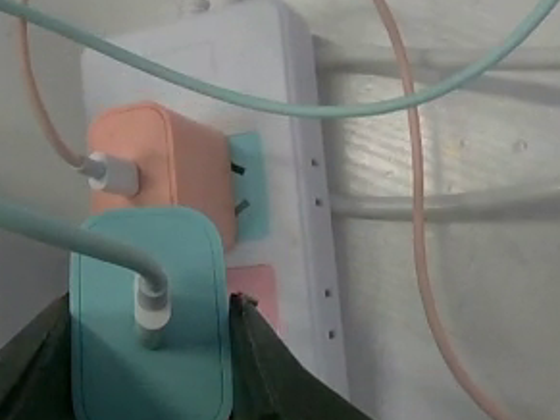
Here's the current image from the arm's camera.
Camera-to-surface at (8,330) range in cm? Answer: 30.5 cm.
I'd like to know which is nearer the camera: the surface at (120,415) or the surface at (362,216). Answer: The surface at (120,415).
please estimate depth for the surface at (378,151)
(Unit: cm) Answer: 26.6 cm.
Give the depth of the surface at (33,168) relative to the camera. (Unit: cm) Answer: 30.8 cm.
